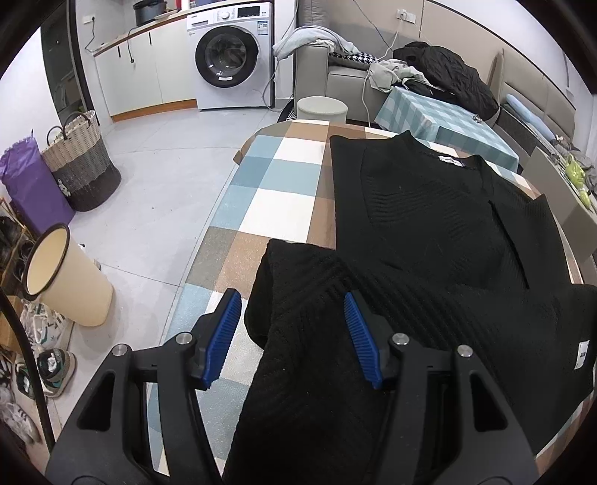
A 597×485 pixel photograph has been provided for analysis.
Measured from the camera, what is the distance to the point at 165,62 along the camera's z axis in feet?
4.613

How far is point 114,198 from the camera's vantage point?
1073 mm

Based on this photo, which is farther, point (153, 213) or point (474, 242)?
point (153, 213)

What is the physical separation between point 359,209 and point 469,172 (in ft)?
0.937

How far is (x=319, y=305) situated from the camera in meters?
0.140

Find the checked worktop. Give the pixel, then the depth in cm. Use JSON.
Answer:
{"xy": [276, 194], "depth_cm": 27.2}

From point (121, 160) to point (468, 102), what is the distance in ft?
8.255

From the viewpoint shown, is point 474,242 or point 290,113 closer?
point 474,242

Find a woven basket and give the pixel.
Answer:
(80, 164)

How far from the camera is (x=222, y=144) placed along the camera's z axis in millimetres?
1366

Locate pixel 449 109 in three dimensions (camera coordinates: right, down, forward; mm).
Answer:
(894, -728, 938)

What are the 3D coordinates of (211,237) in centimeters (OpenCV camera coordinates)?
(-8.7, 0.1, 23.1)

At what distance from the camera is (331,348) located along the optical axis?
0.418 ft

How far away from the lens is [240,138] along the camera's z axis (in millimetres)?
1404

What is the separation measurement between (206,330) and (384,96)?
159.0 centimetres

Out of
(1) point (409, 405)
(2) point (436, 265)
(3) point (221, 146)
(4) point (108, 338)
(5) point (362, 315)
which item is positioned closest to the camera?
(1) point (409, 405)

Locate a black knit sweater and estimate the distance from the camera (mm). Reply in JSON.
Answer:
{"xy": [440, 238], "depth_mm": 217}

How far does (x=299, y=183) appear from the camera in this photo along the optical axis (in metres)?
0.286

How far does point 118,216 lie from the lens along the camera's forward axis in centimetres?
97.7

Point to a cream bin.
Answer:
(63, 276)

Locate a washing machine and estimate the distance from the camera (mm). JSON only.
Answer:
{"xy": [233, 56], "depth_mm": 1315}

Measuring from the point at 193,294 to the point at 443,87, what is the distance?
1672 millimetres
